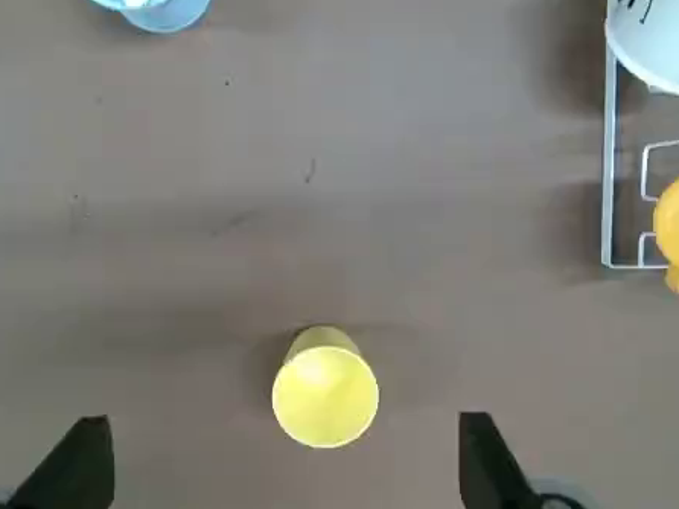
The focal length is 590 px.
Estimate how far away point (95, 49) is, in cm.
46.7
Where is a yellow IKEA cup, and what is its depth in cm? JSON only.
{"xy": [325, 396], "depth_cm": 45.5}
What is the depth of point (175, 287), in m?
0.491
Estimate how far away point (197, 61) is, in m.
0.469
